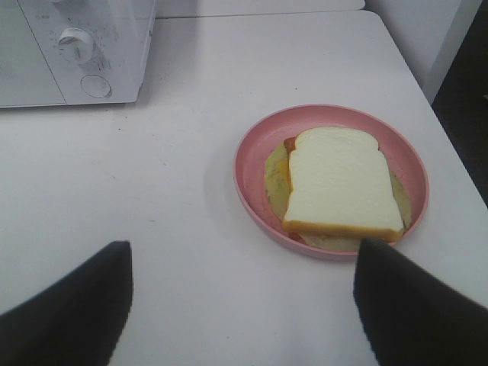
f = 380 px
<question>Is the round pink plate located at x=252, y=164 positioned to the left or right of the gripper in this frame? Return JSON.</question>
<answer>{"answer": "right"}</answer>
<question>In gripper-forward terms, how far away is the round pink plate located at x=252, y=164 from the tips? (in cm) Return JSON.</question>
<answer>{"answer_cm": 32.2}</answer>
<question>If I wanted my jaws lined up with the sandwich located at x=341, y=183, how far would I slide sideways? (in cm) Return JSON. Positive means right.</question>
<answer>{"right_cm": 10.3}</answer>
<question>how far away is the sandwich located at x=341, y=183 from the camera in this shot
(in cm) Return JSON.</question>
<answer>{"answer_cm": 37.9}</answer>
